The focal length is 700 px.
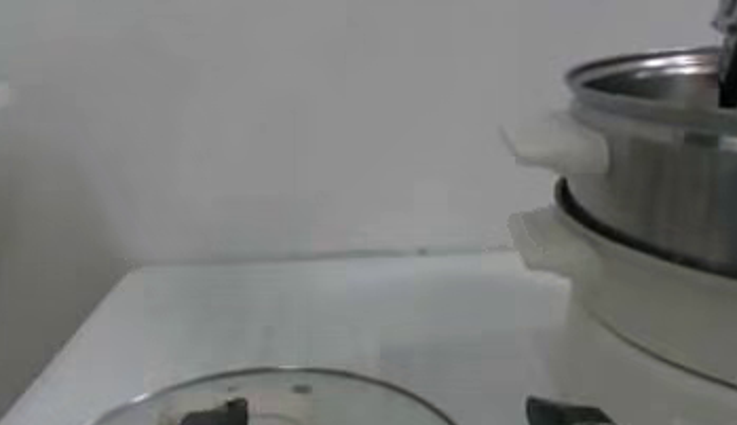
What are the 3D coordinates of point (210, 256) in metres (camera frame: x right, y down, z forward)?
(-0.173, 0.049, 0.751)

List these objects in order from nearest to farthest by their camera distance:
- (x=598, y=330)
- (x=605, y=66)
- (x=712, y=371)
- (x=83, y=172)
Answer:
(x=712, y=371) → (x=598, y=330) → (x=605, y=66) → (x=83, y=172)

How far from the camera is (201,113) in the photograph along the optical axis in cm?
70.4

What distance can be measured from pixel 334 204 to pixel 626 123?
1.407 feet

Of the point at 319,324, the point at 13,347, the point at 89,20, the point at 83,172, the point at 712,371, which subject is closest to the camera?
the point at 712,371

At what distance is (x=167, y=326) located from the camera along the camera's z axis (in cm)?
61.0

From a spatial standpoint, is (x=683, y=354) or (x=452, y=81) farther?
(x=452, y=81)

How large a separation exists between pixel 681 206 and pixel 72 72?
58.8 centimetres

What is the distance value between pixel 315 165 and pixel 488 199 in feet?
0.607

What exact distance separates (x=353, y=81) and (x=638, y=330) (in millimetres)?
417

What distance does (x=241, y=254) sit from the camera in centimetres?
75.0

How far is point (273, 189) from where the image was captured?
2.392ft

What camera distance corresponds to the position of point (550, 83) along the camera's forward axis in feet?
2.296

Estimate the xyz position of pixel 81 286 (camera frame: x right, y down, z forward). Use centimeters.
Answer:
(-32.0, 8.2, 75.9)

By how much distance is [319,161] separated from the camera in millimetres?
721

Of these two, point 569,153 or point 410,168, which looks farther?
point 410,168

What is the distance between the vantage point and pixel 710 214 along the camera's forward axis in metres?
0.308

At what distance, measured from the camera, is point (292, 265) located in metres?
0.731

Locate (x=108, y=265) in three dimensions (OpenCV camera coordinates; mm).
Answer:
(-286, 58, 753)

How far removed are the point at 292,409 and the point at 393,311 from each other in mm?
261

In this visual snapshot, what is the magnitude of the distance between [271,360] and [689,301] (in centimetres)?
32.8

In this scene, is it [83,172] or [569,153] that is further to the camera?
[83,172]

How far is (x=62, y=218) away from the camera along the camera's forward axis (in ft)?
2.413
